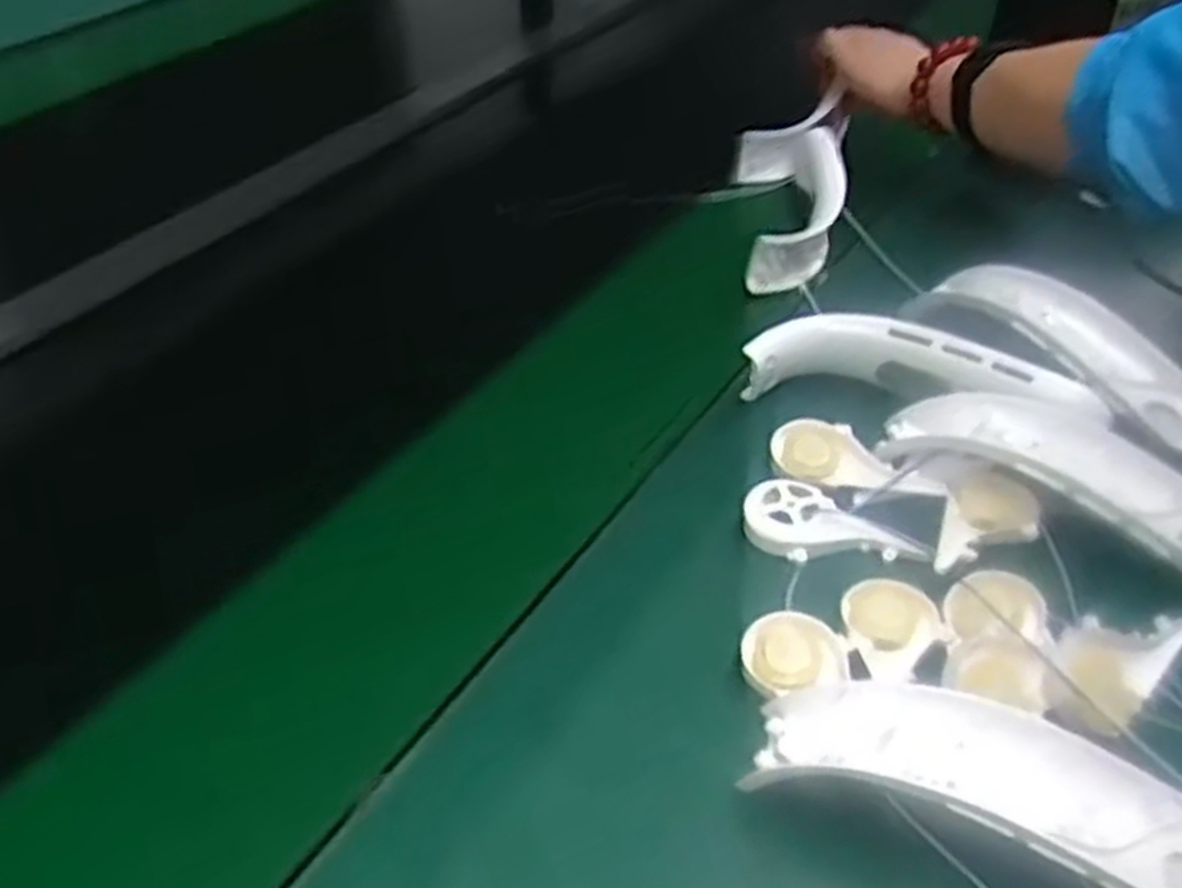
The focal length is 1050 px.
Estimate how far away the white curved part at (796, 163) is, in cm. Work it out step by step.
Endpoints: (837, 85), (752, 294)
True size ≈ 17.0 cm
Size in the image = √((837 - 752)² + (294 - 85)²) = 226 px
Depth = focal length · true size / size in the image = 1050 · 17.0 / 226 = 79.0 cm
